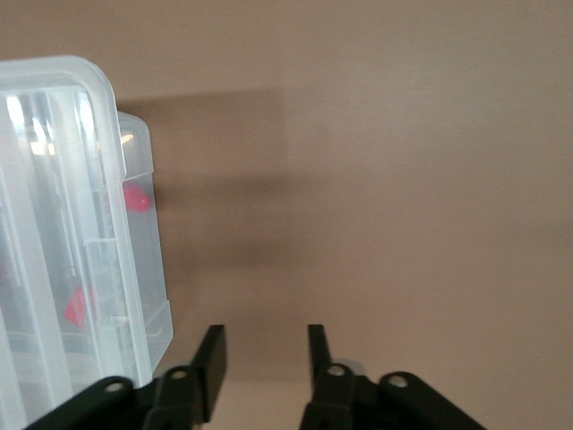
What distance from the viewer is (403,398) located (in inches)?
3.90

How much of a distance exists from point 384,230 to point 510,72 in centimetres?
23.3

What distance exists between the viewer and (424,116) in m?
0.41

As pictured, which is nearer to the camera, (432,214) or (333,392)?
(333,392)

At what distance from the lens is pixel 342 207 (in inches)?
17.74

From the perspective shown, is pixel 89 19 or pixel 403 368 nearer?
pixel 89 19

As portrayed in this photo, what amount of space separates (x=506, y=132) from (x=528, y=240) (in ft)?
0.46

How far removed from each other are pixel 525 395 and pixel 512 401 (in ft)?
0.06

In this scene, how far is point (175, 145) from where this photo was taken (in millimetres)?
457

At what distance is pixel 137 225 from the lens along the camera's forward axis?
436 millimetres

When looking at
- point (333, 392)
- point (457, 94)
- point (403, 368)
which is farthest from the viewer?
point (403, 368)

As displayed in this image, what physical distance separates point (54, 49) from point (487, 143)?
0.56 m

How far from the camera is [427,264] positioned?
1.491 feet

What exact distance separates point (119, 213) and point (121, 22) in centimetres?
29.2

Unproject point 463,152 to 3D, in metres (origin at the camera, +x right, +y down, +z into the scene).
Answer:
(0.212, -0.077, 0.419)

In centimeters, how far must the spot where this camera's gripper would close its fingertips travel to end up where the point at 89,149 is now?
23.2

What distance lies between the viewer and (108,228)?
30.8 centimetres

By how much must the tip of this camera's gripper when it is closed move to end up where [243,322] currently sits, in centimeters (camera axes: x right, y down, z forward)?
(-5.6, 9.5, 34.0)

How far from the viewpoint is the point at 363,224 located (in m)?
0.45

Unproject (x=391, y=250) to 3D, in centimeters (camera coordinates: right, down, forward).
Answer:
(13.5, 4.5, 45.6)

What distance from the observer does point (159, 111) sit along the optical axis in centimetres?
45.0

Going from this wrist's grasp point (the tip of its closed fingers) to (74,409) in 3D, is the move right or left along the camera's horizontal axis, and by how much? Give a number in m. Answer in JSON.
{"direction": "left", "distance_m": 0.050}

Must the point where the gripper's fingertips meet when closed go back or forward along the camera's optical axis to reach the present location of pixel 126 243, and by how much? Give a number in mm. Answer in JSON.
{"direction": "forward", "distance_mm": 126}

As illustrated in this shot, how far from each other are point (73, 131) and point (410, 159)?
0.36 metres

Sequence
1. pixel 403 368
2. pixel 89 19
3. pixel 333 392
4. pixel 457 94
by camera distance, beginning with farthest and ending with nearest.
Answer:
1. pixel 403 368
2. pixel 89 19
3. pixel 457 94
4. pixel 333 392

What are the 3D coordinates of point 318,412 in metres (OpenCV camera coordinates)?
(0.008, 0.051, 0.089)
